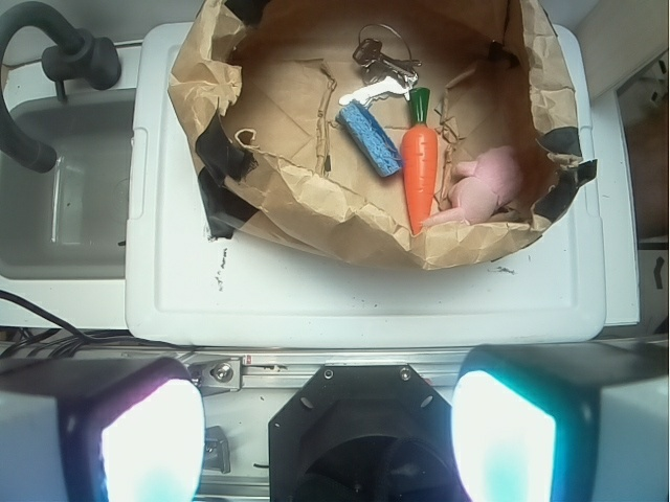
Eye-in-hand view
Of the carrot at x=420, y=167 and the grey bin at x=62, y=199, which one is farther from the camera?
In this photo, of the grey bin at x=62, y=199 and the carrot at x=420, y=167, the more distant one is the grey bin.

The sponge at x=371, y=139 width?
In reality, the sponge at x=371, y=139 is 0.024 m wide.

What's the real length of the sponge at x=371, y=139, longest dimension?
The longest side of the sponge at x=371, y=139 is approximately 0.073 m.

